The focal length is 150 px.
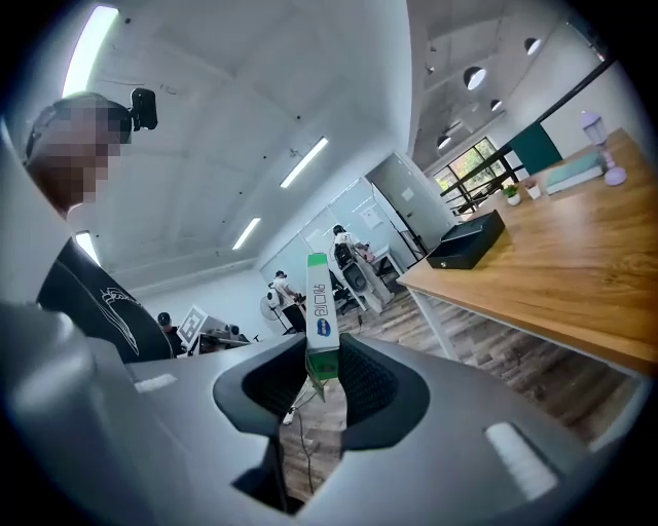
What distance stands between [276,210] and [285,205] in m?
0.294

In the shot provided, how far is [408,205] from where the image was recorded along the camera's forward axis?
3431mm

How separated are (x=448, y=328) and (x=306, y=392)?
1.591 m

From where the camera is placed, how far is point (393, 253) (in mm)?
3264

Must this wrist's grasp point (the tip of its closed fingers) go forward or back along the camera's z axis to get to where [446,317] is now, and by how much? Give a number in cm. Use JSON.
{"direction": "forward", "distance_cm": 109.8}

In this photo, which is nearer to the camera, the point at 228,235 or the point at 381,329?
the point at 381,329

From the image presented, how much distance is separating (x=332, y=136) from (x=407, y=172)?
185.6cm

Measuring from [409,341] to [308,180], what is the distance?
4.018 metres

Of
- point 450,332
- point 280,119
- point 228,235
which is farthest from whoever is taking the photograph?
point 228,235

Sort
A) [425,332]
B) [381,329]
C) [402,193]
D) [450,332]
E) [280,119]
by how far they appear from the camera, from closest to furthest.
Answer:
1. [450,332]
2. [425,332]
3. [381,329]
4. [280,119]
5. [402,193]

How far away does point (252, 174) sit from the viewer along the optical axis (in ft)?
9.868

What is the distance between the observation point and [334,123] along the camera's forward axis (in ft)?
8.818

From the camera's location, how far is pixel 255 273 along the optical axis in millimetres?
5029

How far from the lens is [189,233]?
3.178 m

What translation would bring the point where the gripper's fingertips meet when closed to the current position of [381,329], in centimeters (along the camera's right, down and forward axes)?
(69.3, 83.5, 172.2)

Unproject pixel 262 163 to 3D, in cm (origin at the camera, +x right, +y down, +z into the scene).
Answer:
(-142.0, -208.7, 291.2)

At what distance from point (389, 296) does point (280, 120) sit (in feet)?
12.099

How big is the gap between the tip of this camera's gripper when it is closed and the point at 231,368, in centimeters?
6.4

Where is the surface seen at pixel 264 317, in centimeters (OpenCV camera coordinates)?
(-190.4, 174.8, 431.5)

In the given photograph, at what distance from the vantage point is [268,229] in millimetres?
4764

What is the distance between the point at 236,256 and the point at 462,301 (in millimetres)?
5285

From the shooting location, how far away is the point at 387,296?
95.70 inches

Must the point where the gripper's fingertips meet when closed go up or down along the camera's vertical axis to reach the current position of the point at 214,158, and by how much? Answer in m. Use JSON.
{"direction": "up", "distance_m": 1.874}

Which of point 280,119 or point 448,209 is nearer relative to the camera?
point 280,119

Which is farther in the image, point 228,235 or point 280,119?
point 228,235

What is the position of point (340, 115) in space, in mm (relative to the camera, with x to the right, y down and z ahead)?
(264, -3020, 2546)

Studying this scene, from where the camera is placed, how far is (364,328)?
2186 mm
